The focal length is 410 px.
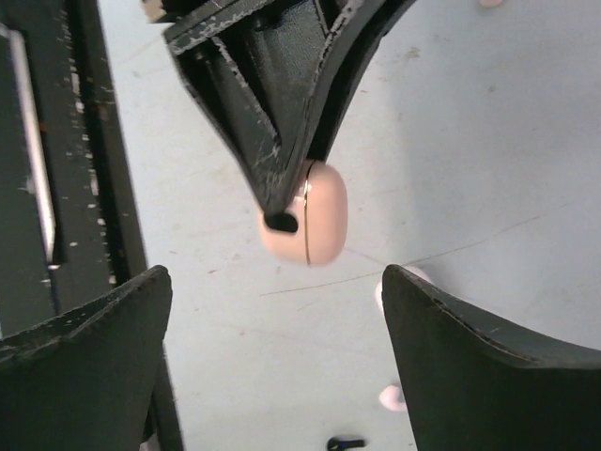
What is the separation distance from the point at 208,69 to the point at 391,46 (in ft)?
0.78

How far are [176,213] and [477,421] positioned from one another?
315mm

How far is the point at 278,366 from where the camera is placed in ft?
1.12

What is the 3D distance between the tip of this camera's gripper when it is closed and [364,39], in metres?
0.10

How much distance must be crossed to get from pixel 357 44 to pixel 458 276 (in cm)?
23.1

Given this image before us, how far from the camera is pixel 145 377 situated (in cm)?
11.7

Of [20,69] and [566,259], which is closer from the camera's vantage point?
[566,259]

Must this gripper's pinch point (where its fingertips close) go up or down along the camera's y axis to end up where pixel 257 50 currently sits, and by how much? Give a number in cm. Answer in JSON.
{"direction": "up", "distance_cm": 8.5}

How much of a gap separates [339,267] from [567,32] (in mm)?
268

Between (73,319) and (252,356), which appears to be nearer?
(73,319)

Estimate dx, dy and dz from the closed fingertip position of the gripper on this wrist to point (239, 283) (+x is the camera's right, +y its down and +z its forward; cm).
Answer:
(-4.3, 3.2, 19.8)

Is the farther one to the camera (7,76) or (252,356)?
(7,76)

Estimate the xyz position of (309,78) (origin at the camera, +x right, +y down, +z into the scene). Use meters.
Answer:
(0.003, -0.054, 0.149)

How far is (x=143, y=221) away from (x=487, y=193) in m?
0.30

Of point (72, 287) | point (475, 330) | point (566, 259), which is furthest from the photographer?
point (72, 287)

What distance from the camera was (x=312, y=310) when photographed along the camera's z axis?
342 millimetres

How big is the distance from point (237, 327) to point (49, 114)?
0.27m

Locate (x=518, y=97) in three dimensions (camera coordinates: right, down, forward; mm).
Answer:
(179, -105, 341)

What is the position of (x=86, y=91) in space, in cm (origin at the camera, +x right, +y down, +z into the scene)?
(-20.2, -12.7, 36.9)

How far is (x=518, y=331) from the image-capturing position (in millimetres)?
88

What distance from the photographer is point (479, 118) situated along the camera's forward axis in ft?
1.12

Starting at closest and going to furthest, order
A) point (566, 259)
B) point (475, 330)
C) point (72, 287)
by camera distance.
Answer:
1. point (475, 330)
2. point (566, 259)
3. point (72, 287)

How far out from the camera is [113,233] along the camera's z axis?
35.9 centimetres

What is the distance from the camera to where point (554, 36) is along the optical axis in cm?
34.2

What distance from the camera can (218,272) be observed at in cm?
34.9

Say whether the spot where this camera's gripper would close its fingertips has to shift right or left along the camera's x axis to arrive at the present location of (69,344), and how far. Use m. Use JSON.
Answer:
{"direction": "left", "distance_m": 0.037}

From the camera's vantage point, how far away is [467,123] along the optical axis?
0.34 metres
